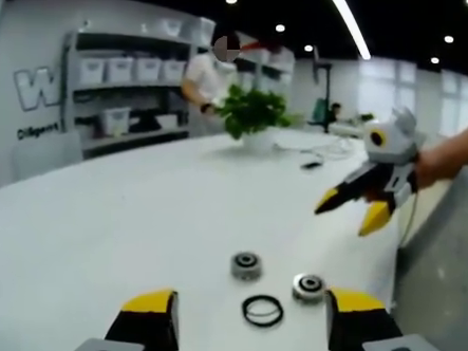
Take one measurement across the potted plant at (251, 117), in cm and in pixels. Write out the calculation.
Physical size ≈ 25.2 cm
Opposite edges: (236, 139), (270, 92)
Apparent size = √((270 − 236)² + (139 − 92)²) = 58 px
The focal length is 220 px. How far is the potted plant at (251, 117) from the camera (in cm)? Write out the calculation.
Distance from the camera = focal length × physical size ÷ apparent size = 220 × 25.2 ÷ 58 = 95.6 cm
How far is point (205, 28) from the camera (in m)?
2.39
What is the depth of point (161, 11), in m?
2.27
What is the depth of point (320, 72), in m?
4.42
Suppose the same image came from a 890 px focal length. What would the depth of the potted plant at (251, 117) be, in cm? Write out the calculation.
Distance from the camera = focal length × physical size ÷ apparent size = 890 × 25.2 ÷ 58 = 386.7 cm
